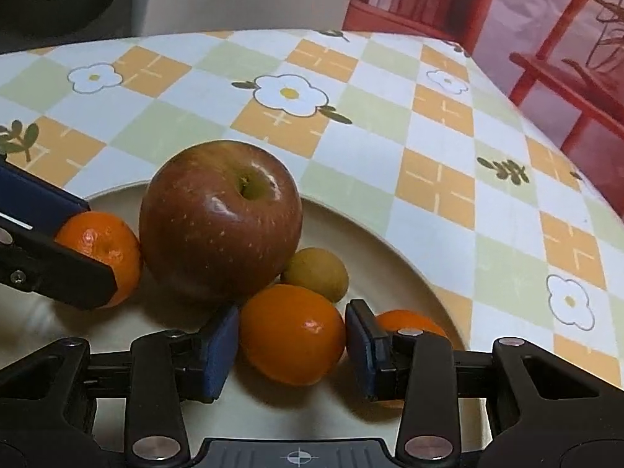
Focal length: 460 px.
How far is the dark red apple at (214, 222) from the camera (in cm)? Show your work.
Physical size: about 6.1 cm
Edge pixels: (139, 222), (302, 222)
Size in the image = 302 - 139 = 163 px
Depth = focal length * physical size / size in the image = 460 * 6.1 / 163 = 17.2 cm
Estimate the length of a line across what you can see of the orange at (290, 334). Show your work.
Physical size: about 3.3 cm
Edge pixels: (275, 381), (306, 289)
Size in the image = sqrt((306 - 275)^2 + (381 - 289)^2) = 97 px
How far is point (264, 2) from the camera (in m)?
1.067
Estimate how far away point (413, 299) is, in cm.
19.4
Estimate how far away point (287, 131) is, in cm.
29.9
